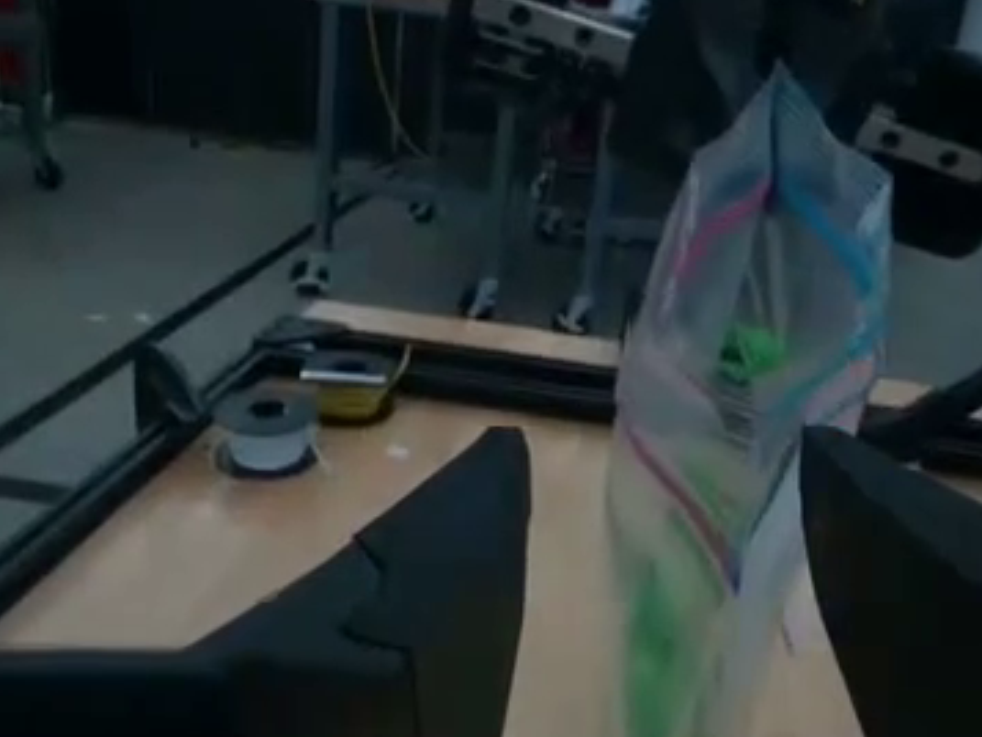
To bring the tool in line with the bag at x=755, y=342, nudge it right.
